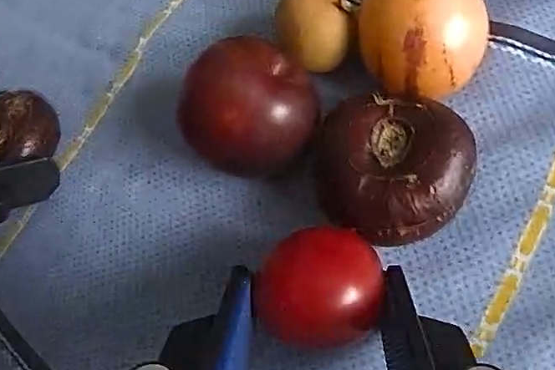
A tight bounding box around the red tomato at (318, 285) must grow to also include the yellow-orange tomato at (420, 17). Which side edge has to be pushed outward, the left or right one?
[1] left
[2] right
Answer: [2]
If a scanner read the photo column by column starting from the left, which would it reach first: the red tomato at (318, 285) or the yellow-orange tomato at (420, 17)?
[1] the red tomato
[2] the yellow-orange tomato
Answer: [1]
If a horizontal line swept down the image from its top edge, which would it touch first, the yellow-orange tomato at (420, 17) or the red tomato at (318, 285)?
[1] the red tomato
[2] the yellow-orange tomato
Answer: [2]
